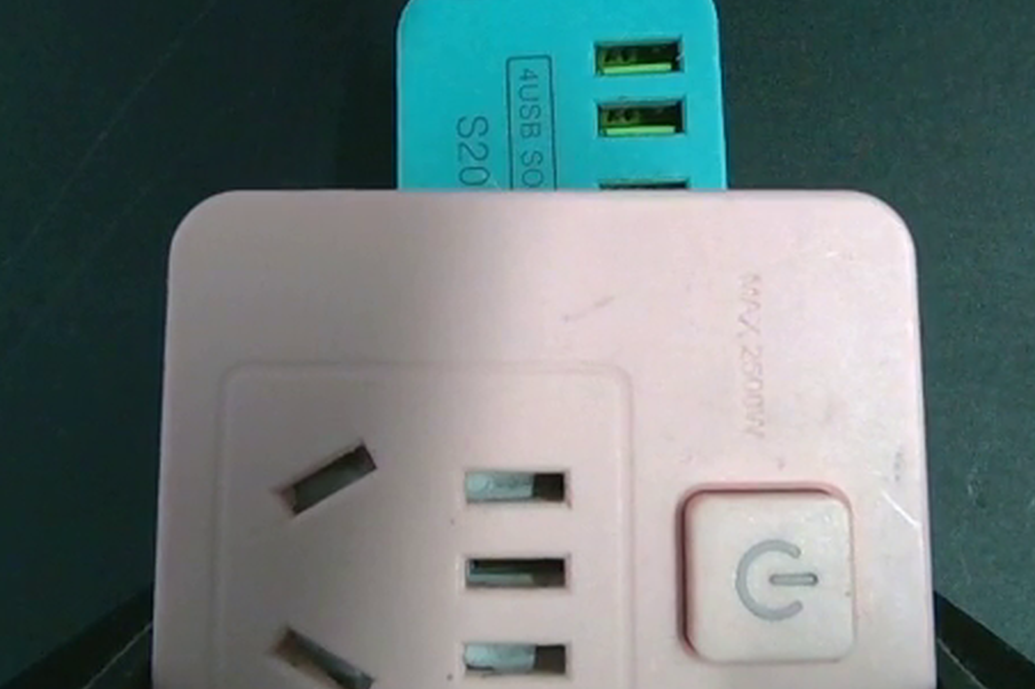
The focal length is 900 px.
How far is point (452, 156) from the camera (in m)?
0.132
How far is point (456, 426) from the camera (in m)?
0.065
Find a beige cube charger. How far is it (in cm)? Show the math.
Location: (546, 539)
Edges: (161, 515), (926, 515)
Size in the image = 926 − 161 = 765 px
True size ≈ 5.6 cm
Distance from the camera = focal length × true size / size in the image = 900 × 5.6 / 765 = 6.6 cm
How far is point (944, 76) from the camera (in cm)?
15.9
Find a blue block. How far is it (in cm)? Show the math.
Location: (562, 76)
Edges: (399, 76), (720, 76)
Size in the image = 720 − 399 = 321 px
True size ≈ 4.7 cm
Distance from the camera = focal length × true size / size in the image = 900 × 4.7 / 321 = 13.2 cm
